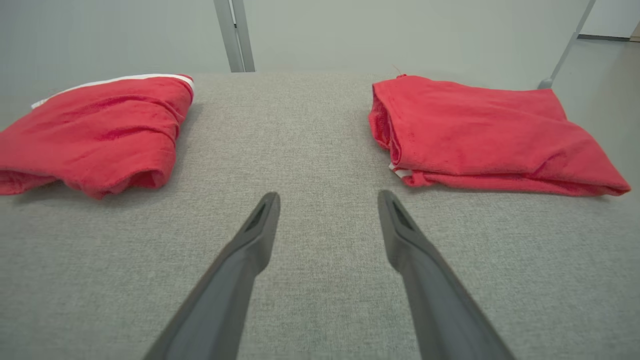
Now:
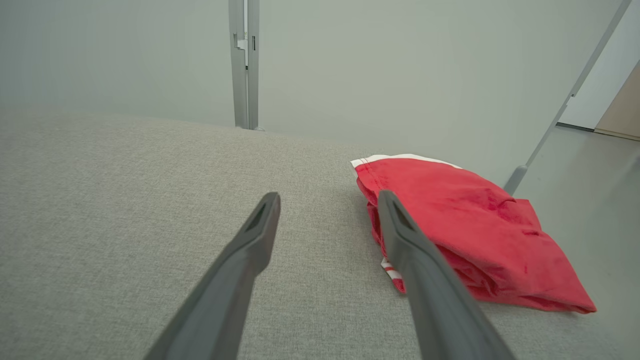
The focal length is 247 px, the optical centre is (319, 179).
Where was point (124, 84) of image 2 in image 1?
[117, 59]
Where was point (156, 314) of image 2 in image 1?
[171, 235]
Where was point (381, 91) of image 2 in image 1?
[381, 16]
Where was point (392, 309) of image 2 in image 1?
[404, 207]
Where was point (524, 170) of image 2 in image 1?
[549, 83]
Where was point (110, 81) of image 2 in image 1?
[104, 59]
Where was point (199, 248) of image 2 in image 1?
[205, 178]
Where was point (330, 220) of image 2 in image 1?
[333, 139]
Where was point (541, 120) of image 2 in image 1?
[565, 22]
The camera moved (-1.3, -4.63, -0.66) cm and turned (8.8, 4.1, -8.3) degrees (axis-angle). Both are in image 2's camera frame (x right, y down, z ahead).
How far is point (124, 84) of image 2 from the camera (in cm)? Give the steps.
Same point in image 1: (117, 59)
Lens distortion: too large to triangulate
Estimated depth ≈ 73.1 cm
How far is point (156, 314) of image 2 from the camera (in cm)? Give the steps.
Same point in image 1: (171, 235)
Lens distortion: small
Without the rotation = (171, 235) rotated by (-8.8, -4.1, 8.3) degrees = (129, 255)
Parallax in y = 255 - 314 = -59 px
Pixels from centre = 255 - 179 = 76 px
Depth = (focal length * move down - pixels from centre * move ahead) / parallax = (247 * (-4.63) - 76 * (-0.66)) / (-59) = (-1143.61 - (-50.16)) / (-59) = -1093.45 / (-59) = 18.5 cm
